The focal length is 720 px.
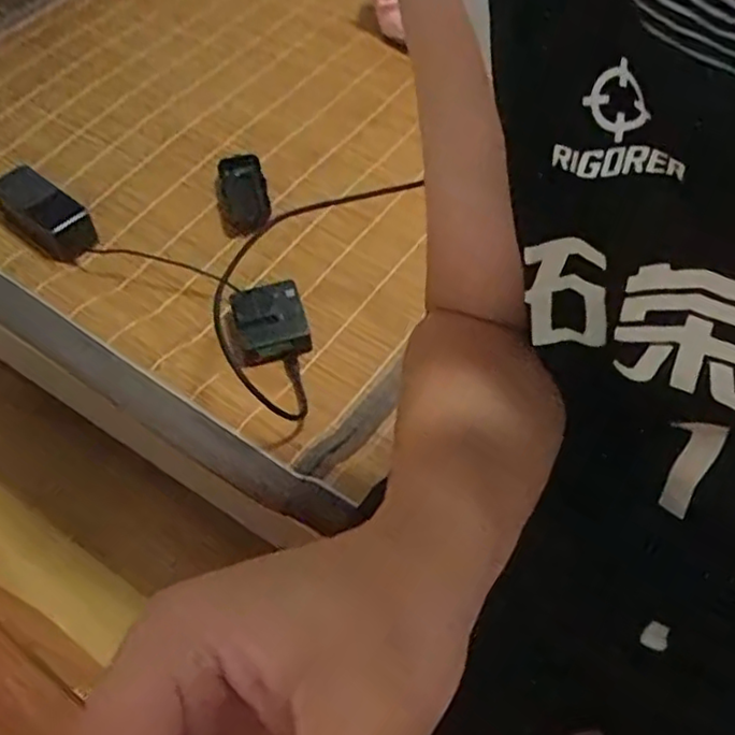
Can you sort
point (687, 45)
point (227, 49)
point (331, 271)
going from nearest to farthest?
point (687, 45)
point (331, 271)
point (227, 49)

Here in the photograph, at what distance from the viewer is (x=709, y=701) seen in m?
0.42

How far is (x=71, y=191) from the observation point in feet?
2.89

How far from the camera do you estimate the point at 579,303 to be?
0.33m

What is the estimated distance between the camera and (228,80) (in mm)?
995

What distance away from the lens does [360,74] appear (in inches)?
39.51

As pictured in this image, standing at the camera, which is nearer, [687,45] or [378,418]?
[687,45]

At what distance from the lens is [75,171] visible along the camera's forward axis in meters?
0.90

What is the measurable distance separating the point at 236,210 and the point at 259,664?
29.10 inches

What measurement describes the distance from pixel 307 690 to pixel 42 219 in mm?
748

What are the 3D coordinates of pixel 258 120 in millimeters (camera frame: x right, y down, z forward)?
(-144, -326, 947)

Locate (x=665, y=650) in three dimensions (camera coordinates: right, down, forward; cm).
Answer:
(17.9, 17.0, 43.1)

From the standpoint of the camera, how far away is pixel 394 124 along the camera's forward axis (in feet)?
2.96

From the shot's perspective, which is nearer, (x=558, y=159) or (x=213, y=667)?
(x=213, y=667)

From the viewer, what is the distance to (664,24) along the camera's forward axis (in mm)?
226

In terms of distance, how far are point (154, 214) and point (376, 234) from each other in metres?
0.27

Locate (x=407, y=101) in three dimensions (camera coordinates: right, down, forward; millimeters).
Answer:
(52, -341, 920)

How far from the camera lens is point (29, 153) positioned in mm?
945

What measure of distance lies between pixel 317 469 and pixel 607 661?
31.0 centimetres

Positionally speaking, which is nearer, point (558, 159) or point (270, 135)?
point (558, 159)

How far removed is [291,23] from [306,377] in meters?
0.62

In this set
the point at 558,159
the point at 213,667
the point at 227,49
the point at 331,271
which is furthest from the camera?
the point at 227,49

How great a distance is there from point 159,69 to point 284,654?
999 mm
